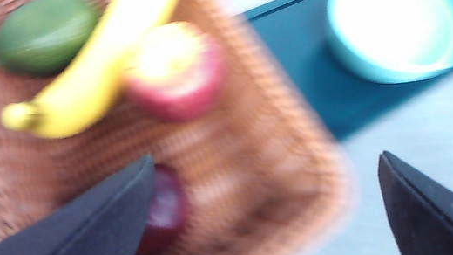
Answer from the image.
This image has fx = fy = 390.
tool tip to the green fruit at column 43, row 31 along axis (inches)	7.4
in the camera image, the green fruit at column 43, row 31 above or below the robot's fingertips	above
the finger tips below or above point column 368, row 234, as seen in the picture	above
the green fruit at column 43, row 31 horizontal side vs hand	left
